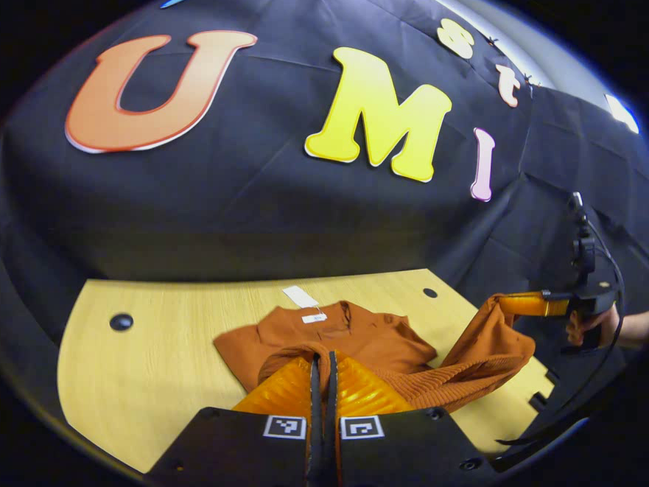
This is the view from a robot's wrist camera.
What's the range from the camera to the rust-brown garment near (367, 339)? 17in.
Which lies at a shorter distance from the camera: point (139, 315) or point (166, 173)? Point (166, 173).
Could you work out the distance between the rust-brown garment near (367, 339) and the wooden table near (155, 368)? 17in.
Camera distance of the wooden table near (155, 368)? 11in.
If you measured straight from point (349, 370) to point (166, 173) with a ruler, what would you get? 15in.
Straight-line distance, point (139, 315) to point (327, 210)? 18in.
I'd like the distance from the camera to point (493, 145). 23in.
Is point (250, 131) further back in the scene than point (132, 284)? No.
